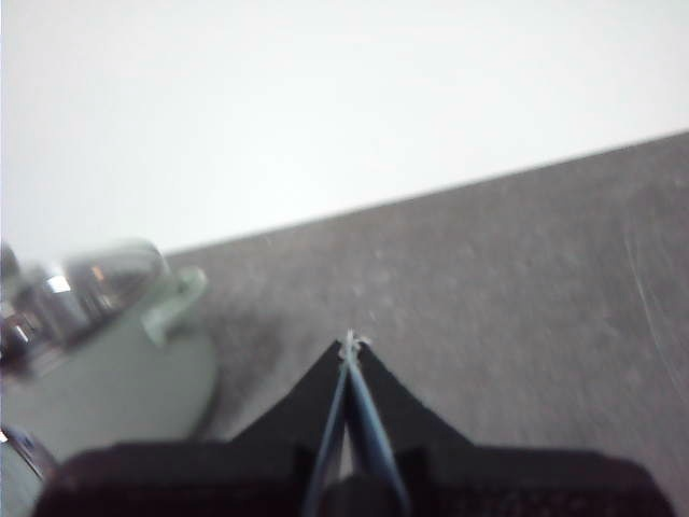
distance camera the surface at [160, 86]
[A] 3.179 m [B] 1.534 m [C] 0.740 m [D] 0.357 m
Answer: [C]
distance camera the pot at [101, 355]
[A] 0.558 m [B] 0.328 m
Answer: [B]
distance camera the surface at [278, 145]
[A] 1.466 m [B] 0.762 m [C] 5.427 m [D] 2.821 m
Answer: [B]
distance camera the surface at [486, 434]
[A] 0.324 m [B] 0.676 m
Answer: [A]
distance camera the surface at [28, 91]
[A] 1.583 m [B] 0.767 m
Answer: [B]
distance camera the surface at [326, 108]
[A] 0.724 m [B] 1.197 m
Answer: [A]
